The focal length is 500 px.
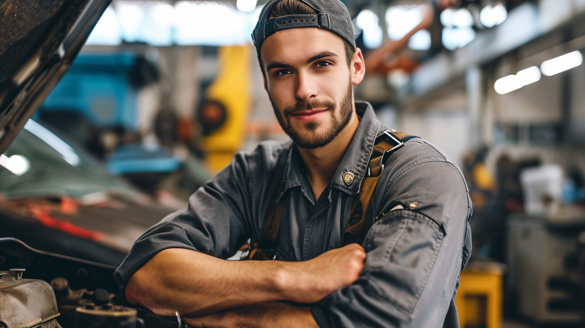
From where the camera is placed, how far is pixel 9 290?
1.12m

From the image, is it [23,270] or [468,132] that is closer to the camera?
[23,270]

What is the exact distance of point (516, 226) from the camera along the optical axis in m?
5.06

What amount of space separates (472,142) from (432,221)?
6.50 m

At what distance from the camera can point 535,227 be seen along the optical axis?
185 inches

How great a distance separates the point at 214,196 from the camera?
1.51m

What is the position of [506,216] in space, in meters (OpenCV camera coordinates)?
(2.29, 0.56, 5.29)

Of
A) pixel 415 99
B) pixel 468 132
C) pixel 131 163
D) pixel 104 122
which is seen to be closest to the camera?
pixel 131 163

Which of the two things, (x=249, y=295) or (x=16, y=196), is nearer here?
(x=249, y=295)

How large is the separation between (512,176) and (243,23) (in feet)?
23.5

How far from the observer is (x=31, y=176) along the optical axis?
9.17 ft

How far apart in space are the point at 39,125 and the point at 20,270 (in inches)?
88.1

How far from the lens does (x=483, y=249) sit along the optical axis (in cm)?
530

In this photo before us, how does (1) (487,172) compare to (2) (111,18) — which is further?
(2) (111,18)

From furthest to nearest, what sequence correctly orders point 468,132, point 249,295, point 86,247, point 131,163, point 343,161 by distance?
point 468,132
point 131,163
point 86,247
point 343,161
point 249,295

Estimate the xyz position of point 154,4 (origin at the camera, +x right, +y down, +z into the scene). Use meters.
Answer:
(-3.54, -4.08, 12.74)

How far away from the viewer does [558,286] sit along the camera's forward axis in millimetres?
4569

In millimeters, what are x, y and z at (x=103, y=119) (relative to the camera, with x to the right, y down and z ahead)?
(-2005, -472, 5256)

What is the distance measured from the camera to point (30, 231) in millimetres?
2301

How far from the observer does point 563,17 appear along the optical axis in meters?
4.88

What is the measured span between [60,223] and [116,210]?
461 millimetres

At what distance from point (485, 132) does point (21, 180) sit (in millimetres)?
6078

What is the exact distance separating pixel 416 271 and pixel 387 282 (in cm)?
7
